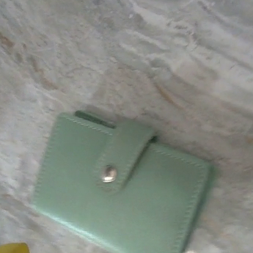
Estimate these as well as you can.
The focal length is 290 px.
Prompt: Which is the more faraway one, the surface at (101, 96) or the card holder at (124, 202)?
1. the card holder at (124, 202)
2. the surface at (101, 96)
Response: 2

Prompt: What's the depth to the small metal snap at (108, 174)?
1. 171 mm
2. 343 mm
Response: 1

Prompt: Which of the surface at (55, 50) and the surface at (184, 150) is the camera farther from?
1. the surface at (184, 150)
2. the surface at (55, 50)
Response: 2

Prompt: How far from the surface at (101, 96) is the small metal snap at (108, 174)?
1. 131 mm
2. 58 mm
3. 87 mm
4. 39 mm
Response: 2

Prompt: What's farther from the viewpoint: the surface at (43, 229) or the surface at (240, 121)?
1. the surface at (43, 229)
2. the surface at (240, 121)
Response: 1

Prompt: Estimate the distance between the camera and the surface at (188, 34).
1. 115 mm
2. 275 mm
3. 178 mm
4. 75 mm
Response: 3

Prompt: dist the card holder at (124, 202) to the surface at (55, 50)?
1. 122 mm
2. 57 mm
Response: 1

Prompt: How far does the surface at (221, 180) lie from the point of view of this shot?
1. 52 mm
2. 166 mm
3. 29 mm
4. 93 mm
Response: 2

